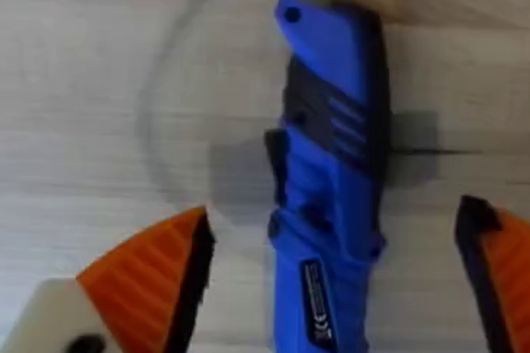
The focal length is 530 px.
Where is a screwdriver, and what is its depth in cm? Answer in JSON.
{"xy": [323, 212], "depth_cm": 23.3}
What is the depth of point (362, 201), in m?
0.234
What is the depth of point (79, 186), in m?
0.283
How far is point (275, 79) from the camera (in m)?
0.265
